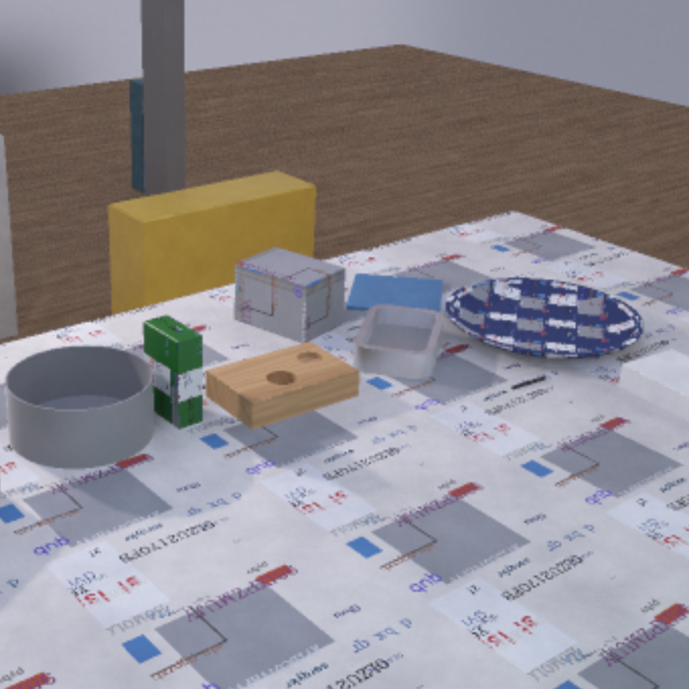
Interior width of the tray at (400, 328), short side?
2in.

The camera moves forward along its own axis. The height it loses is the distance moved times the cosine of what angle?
65°.

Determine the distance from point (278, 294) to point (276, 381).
5in.

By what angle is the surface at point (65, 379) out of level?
90°.

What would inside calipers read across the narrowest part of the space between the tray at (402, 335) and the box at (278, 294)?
1in.

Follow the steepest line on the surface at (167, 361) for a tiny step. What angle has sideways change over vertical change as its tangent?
0°.

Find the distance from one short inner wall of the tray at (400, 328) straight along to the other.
3in.

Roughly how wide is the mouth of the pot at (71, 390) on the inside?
4in.

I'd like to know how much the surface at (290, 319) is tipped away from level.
90°.

